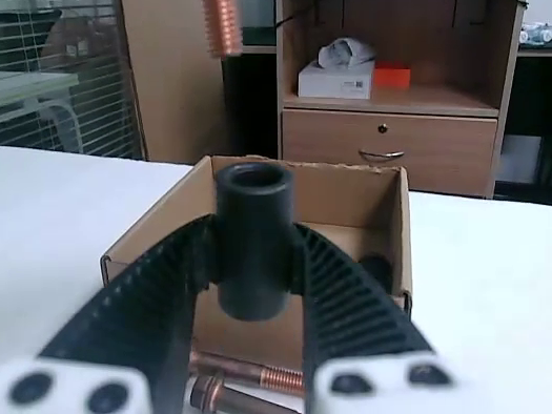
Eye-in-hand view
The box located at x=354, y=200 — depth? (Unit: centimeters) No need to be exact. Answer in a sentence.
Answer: The distance between the lens and the box located at x=354, y=200 is 33 centimeters.
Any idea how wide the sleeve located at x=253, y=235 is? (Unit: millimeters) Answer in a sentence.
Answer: The sleeve located at x=253, y=235 is roughly 19 millimeters across.
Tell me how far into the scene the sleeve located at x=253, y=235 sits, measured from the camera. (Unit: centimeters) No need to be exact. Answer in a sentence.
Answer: From the viewpoint of this photo, the sleeve located at x=253, y=235 is 11 centimeters away.
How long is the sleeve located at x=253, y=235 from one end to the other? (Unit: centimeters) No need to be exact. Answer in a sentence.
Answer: Taking its longest dimension, the sleeve located at x=253, y=235 measures about 4 centimeters.
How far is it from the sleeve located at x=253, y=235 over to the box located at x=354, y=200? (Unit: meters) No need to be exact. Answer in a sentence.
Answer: The sleeve located at x=253, y=235 and the box located at x=354, y=200 sit about 0.23 meters from each other.
